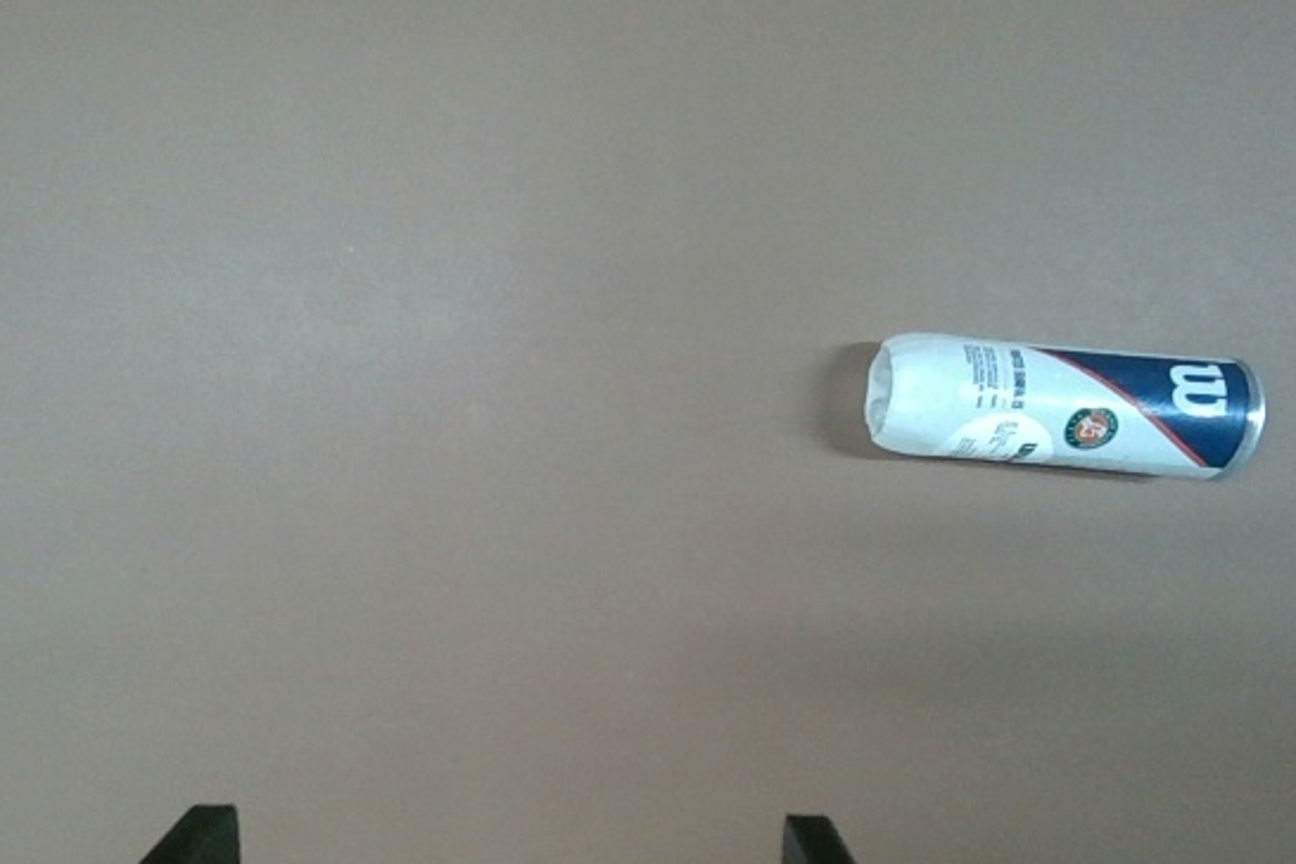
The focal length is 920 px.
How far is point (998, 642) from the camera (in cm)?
63.4
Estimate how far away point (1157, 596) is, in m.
0.625
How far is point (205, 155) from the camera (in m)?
0.617
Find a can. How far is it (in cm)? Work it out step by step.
Position in the image: (972, 399)
Endpoints: (870, 389), (1262, 423)
Apparent size = sqrt((1262 - 870)**2 + (423 - 389)**2) = 393 px
True size ~ 22.5 cm
Distance = focal length * true size / apparent size = 920 * 22.5 / 393 = 52.7 cm
